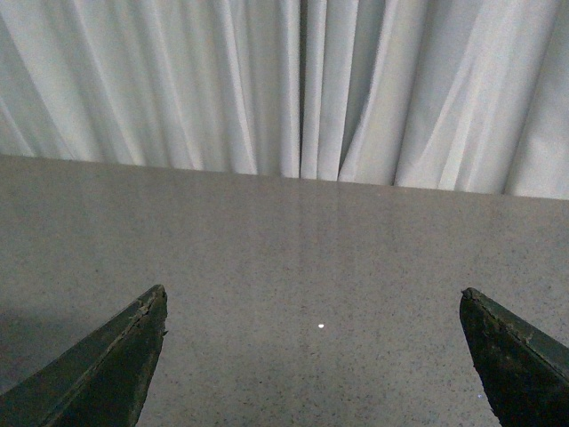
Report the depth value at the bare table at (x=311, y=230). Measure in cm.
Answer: About 54.4 centimetres
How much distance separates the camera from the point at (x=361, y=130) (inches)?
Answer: About 23.6 inches
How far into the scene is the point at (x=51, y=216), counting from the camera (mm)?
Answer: About 595 millimetres
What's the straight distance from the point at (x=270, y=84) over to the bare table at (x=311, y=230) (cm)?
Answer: About 27.4 centimetres
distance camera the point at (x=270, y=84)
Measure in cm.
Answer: About 62.1 centimetres
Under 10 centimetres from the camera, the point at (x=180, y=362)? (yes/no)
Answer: No
